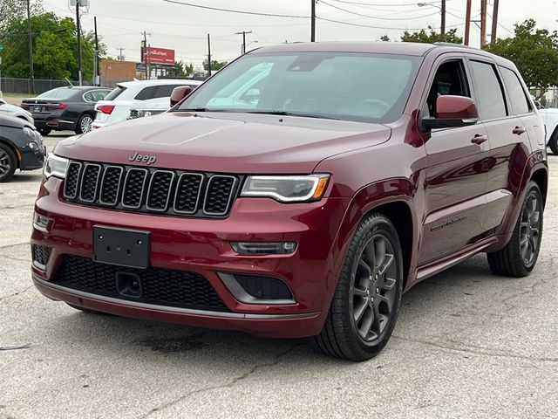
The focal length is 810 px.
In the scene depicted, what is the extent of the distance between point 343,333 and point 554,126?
17944mm

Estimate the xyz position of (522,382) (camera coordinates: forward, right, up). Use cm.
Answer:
(397, 120, -85)

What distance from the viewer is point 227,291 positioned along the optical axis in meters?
3.72

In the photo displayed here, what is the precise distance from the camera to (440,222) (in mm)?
4891

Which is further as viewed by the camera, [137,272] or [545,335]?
[545,335]

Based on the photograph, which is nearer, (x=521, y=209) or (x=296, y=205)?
(x=296, y=205)

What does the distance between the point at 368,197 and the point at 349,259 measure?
1.06ft

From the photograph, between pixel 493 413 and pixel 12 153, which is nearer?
pixel 493 413

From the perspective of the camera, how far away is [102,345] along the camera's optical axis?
14.4ft

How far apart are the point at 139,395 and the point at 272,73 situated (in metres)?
2.50

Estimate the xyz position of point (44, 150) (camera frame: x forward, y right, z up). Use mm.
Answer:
(12031, -3509, 879)

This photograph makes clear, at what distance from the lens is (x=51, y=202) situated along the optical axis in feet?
13.7

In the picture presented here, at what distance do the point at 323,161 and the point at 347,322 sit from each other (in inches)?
32.1

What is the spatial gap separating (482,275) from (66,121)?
18.6m

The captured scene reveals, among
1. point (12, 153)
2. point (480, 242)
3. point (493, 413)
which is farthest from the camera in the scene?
point (12, 153)

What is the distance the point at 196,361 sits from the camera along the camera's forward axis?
414 cm

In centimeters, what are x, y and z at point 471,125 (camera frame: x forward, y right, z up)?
(530, 126, 55)

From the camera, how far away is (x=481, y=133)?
5453 millimetres

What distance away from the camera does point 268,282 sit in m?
3.74

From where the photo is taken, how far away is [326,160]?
384 cm

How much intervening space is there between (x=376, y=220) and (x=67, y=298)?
163 centimetres

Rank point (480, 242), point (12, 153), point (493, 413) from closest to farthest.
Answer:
point (493, 413), point (480, 242), point (12, 153)

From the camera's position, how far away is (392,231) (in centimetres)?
432
